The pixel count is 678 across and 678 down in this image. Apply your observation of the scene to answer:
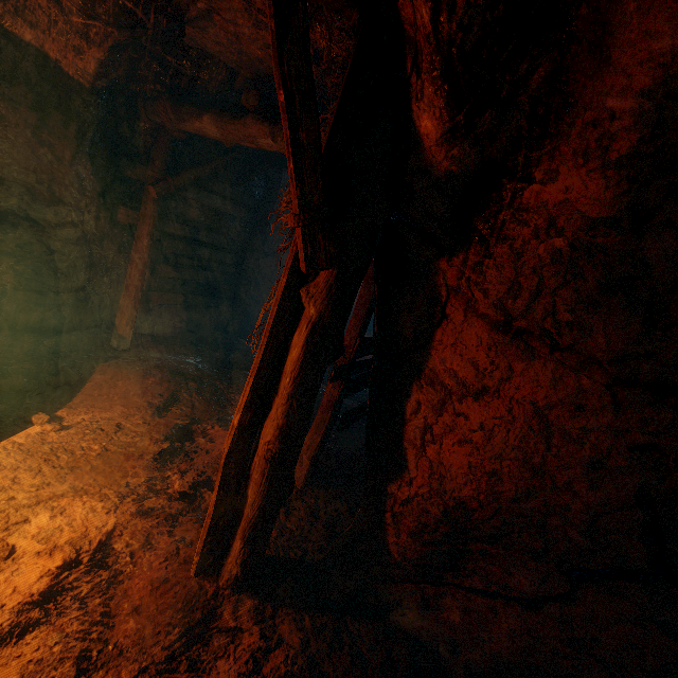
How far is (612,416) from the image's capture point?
181 cm

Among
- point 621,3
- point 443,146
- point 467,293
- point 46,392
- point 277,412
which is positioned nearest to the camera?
point 621,3

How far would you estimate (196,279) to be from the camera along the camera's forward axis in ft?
23.0

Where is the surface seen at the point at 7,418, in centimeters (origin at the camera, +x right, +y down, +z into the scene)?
(-358, 86, 366)

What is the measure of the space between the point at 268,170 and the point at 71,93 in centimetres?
356

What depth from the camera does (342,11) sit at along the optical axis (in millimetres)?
1932

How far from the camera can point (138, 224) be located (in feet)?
18.2

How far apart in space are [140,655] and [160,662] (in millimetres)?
141

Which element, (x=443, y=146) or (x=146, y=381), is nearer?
(x=443, y=146)

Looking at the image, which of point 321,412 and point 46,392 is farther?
point 46,392

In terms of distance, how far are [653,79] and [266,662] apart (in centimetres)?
385

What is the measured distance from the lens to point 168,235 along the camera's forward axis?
655 centimetres

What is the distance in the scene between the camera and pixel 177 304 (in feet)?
22.5

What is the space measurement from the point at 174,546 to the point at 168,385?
2.84 metres

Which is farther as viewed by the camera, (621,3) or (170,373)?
(170,373)

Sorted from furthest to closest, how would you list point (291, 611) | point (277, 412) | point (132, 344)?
point (132, 344)
point (291, 611)
point (277, 412)

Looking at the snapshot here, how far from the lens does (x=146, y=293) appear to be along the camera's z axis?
20.3 feet

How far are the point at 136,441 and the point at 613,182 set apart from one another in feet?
15.9

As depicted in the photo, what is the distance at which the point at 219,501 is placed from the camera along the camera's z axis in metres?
2.54

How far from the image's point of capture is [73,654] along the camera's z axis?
2100 mm

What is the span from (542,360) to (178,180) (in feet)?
19.2

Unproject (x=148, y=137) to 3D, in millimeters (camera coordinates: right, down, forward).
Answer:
(-2884, -3060, 5141)

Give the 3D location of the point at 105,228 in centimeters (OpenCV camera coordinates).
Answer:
(-377, -179, 547)
